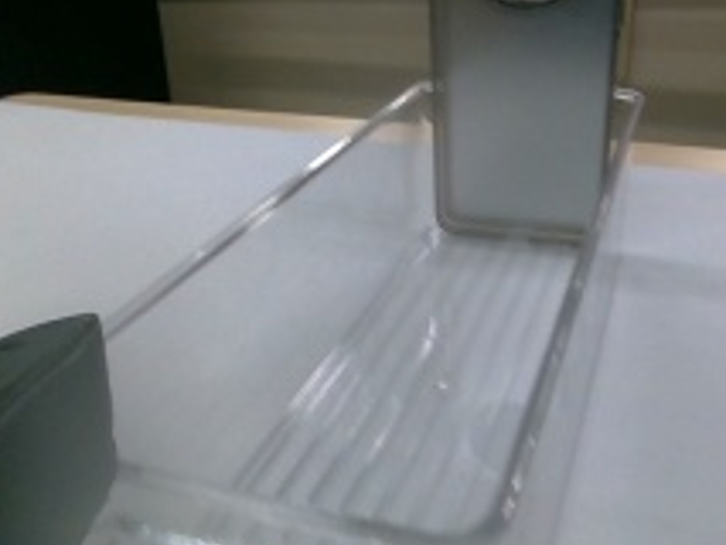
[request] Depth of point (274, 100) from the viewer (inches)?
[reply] That's 70.3 in.
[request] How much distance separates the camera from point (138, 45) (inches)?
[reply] It's about 57.1 in away.
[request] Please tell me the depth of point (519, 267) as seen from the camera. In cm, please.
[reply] The depth is 32.7 cm.
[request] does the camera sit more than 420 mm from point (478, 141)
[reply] no
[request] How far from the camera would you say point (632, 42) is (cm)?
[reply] I'd say 142.1 cm.
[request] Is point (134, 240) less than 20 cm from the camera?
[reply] no
